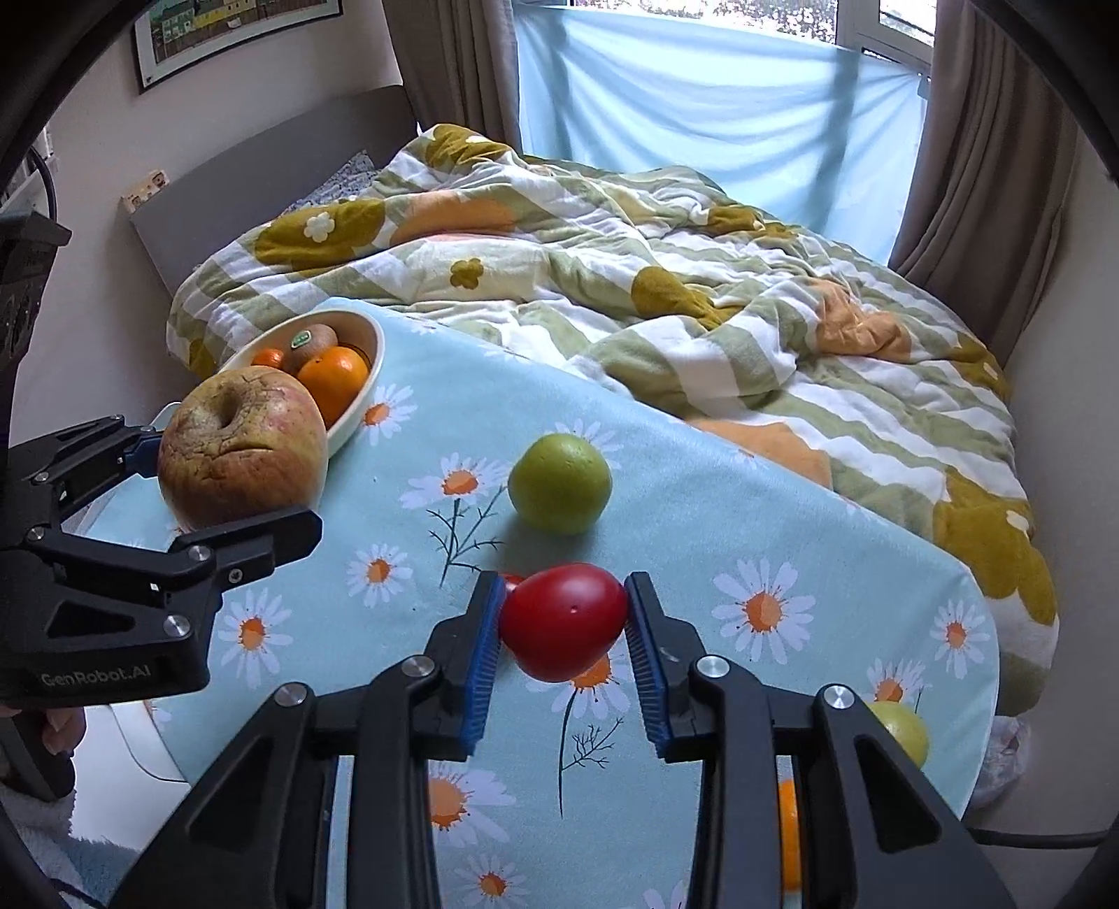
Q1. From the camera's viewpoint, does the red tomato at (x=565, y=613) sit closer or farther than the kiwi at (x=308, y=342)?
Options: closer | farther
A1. closer

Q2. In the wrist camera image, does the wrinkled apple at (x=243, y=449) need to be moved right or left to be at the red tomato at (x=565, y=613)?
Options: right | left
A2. right

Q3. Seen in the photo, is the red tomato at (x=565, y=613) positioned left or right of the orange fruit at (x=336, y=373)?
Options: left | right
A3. right

